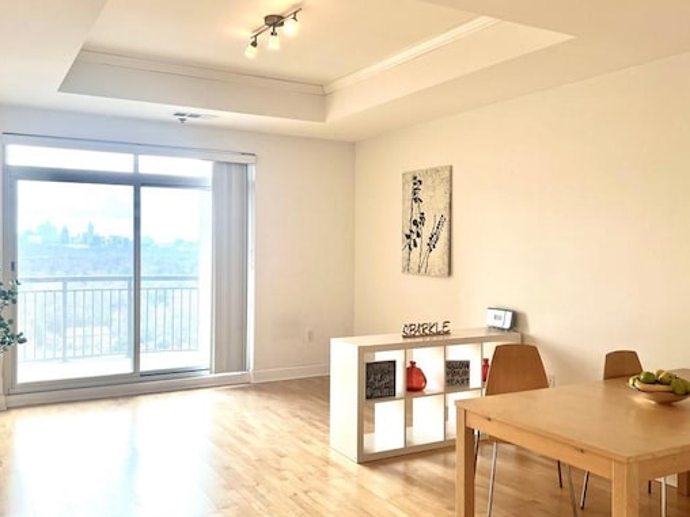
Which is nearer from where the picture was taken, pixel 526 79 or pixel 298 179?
pixel 526 79

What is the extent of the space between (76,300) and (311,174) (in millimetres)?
2660

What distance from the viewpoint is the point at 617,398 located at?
3029 millimetres

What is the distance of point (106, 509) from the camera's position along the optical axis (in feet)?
11.1

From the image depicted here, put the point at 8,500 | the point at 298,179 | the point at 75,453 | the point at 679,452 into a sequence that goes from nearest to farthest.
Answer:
the point at 679,452, the point at 8,500, the point at 75,453, the point at 298,179

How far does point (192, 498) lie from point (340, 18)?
3.05 m

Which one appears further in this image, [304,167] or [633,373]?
[304,167]

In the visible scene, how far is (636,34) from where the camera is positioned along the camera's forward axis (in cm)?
342

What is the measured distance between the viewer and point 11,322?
545 centimetres

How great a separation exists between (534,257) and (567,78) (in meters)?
1.31

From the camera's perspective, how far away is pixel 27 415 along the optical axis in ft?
17.1

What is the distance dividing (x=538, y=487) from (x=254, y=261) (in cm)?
371

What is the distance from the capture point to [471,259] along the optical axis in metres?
5.41

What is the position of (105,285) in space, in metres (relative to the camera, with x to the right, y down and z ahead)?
(-2.25, 0.25, 5.99)

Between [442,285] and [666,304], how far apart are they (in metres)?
2.16

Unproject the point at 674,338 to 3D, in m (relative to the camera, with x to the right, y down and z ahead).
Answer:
(1.97, 0.48, 3.84)

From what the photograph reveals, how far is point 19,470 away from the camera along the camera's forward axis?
3.97m

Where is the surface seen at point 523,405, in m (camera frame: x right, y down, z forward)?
(0.80, 0.66, 2.86)

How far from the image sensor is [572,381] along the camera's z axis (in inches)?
176

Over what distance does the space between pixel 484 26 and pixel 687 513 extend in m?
3.08

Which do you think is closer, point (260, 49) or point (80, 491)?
point (80, 491)

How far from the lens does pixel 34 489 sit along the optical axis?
12.0ft

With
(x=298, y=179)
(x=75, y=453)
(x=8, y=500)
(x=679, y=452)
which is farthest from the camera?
(x=298, y=179)
